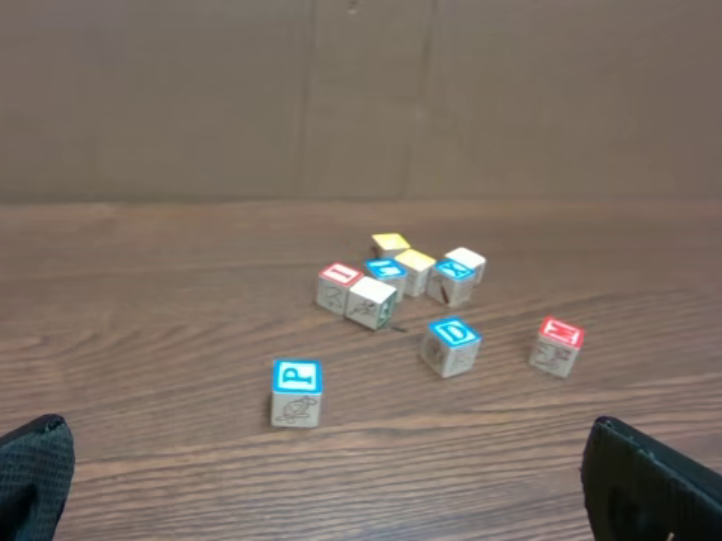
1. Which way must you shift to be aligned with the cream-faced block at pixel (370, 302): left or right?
Right for the cream-faced block at pixel (370, 302).
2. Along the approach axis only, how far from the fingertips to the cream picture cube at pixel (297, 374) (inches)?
That'd be 7.1 in.
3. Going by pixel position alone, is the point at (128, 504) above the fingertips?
No.
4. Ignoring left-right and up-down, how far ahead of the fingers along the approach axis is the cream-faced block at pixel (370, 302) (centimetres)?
I'd say 27.4 cm.
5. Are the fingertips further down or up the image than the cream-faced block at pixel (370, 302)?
The fingertips are further down in the image.
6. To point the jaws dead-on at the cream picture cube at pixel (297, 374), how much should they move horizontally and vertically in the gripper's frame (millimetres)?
Go 15 mm to the left and 123 mm down.
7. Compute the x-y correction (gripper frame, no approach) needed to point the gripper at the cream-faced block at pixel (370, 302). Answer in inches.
The in-plane displacement from the gripper axis to the cream-faced block at pixel (370, 302) amounts to 1.6 in to the right and 4.9 in down.
